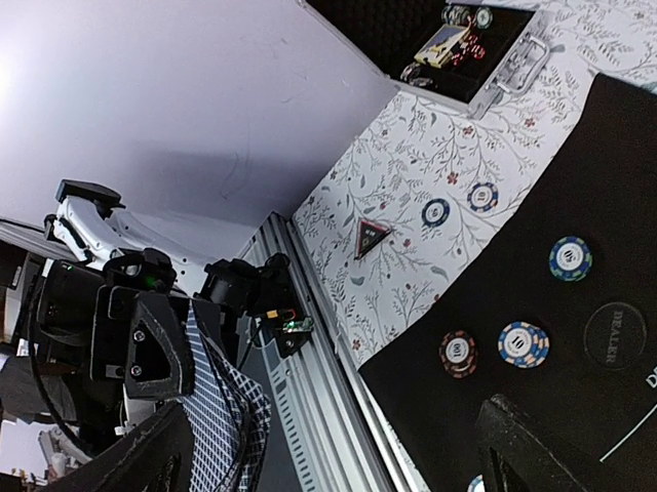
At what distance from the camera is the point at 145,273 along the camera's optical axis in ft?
0.99

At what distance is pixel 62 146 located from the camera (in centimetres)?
48.8

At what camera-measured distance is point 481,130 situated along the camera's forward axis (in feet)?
1.37

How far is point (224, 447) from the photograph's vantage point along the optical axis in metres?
0.11

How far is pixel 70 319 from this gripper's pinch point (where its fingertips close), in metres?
0.24

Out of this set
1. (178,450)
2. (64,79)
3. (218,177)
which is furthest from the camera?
(218,177)

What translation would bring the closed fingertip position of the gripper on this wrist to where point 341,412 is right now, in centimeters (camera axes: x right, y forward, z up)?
(1.3, 33.0, -16.8)

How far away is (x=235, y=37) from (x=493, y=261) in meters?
0.51

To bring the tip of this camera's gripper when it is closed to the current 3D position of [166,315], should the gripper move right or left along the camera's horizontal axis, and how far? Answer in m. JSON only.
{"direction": "left", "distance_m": 0.087}

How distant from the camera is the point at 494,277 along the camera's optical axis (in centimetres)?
34.2

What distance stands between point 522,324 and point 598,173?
0.577ft

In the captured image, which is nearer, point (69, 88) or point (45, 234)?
point (45, 234)

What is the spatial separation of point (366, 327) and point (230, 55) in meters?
0.48

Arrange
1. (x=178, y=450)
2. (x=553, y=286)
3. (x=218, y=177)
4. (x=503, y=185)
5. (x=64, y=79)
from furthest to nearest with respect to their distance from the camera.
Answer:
(x=218, y=177) > (x=64, y=79) > (x=503, y=185) > (x=553, y=286) > (x=178, y=450)

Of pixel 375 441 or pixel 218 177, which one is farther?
pixel 218 177

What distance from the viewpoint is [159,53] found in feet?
1.52

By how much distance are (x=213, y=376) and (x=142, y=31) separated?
555mm

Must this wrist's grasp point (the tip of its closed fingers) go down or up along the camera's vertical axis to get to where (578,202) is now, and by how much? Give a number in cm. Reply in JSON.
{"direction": "up", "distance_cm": 9.5}

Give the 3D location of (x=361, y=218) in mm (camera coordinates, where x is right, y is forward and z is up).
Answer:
(47, 521, 38)

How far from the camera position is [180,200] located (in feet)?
2.13

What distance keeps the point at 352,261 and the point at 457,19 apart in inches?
17.47

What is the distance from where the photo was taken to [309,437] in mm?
441

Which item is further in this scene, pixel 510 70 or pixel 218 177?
pixel 218 177

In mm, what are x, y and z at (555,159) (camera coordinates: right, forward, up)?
(248, 322, 94)

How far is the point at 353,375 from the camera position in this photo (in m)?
0.44

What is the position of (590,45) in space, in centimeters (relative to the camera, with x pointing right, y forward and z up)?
(34.2, 31.8, 26.1)

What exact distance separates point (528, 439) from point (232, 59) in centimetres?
61.0
